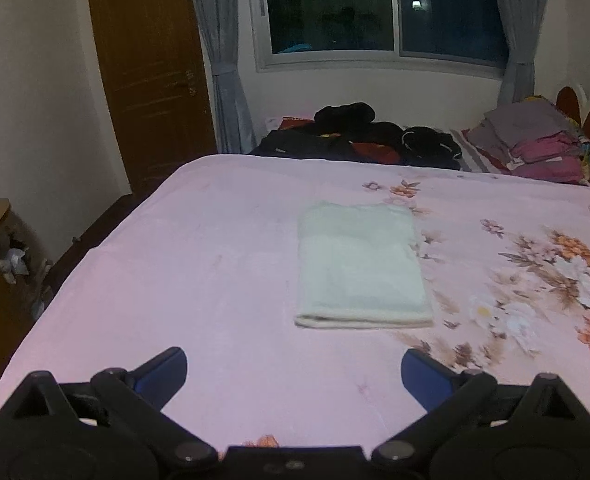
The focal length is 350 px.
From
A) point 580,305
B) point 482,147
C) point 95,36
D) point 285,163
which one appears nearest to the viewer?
point 580,305

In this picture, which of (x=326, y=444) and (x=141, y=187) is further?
(x=141, y=187)

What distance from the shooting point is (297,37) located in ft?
6.581

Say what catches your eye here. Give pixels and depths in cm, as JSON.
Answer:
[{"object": "pink floral bedsheet", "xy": [221, 252], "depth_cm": 57.8}, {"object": "pale cream garment", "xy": [362, 267], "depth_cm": 49.0}]

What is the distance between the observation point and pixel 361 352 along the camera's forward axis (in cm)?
40.1

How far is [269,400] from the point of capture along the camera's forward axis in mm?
354

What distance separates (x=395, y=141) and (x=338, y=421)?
1469 mm

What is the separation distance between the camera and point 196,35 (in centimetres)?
195.2

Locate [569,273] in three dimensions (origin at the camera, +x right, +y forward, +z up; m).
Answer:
(0.502, 0.478, -0.049)

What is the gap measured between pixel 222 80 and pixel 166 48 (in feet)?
1.753

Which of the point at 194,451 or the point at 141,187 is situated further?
the point at 141,187

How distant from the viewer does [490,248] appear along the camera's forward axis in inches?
21.96

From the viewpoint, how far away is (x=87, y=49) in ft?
6.616

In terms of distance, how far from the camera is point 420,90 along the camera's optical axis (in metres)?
2.011

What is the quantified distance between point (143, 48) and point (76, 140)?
0.833 m

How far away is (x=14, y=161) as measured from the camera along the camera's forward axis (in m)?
1.589

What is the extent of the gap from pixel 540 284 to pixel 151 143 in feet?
8.587

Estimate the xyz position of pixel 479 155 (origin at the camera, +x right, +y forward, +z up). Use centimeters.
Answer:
(100.5, 166.0, 48.1)
